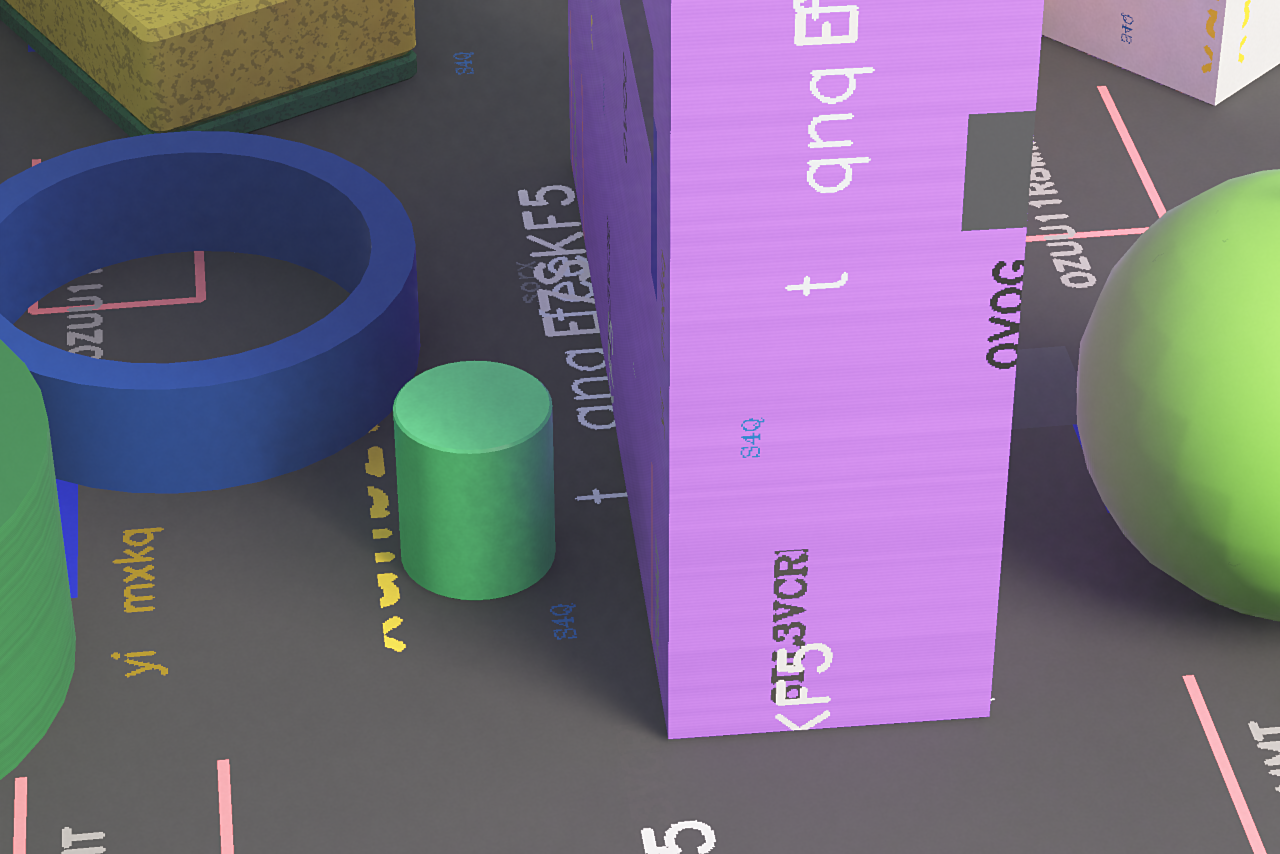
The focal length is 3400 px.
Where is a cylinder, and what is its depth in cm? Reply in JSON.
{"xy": [475, 479], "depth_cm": 59.9}
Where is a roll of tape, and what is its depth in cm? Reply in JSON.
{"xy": [231, 396], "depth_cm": 63.2}
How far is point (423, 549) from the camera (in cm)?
61.3
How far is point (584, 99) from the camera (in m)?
0.687
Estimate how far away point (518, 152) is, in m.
0.743
